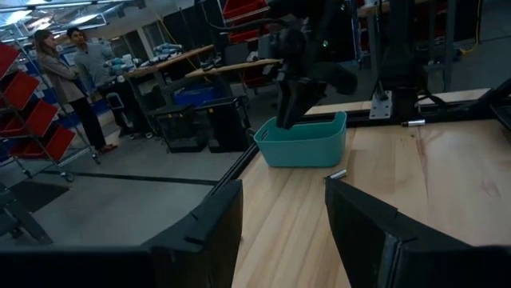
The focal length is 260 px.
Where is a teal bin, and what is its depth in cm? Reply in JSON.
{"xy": [306, 146], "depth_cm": 54.2}
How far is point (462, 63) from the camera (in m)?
2.904
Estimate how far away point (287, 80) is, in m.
0.407
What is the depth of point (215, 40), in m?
3.689
